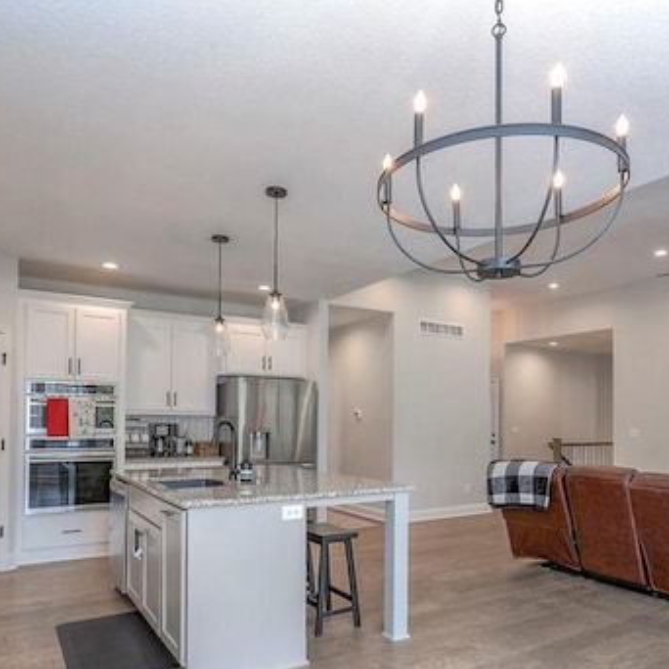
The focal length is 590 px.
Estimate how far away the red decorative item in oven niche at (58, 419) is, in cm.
517.6
